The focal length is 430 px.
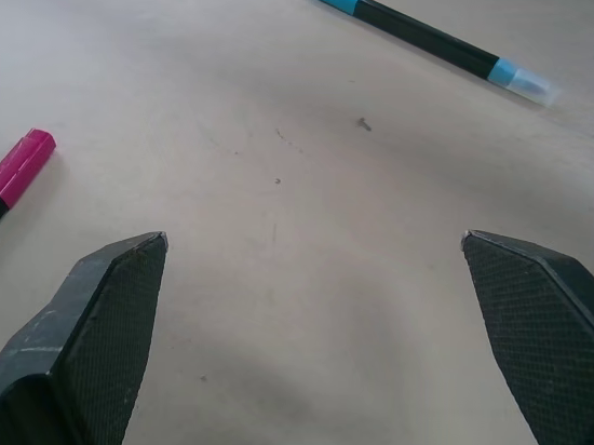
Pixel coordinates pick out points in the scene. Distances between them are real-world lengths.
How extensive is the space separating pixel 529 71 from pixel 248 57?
0.462 ft

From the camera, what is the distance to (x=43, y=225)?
5.62 inches

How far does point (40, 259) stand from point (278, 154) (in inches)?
3.69

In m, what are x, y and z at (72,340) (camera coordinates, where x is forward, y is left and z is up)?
(0.058, 0.031, -0.017)

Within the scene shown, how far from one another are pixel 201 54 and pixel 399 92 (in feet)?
0.315

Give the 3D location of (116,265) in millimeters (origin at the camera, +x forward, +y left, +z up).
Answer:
(73, 32, -8)

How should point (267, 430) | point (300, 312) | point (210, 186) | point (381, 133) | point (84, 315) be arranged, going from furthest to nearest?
1. point (381, 133)
2. point (210, 186)
3. point (300, 312)
4. point (267, 430)
5. point (84, 315)

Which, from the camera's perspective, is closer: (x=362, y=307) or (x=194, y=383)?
(x=194, y=383)

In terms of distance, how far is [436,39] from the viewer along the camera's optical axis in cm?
22.1

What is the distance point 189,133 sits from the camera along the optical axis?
174 mm

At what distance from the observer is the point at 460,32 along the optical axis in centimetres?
23.7

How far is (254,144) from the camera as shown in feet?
0.572

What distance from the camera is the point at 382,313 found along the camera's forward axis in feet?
0.457

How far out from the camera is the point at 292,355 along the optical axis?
0.421 ft

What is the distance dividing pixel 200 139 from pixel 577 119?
177 mm

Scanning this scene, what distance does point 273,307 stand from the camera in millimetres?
137

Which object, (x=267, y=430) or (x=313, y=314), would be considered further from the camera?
(x=313, y=314)

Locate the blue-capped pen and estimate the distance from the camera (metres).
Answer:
(429, 40), 0.222 metres
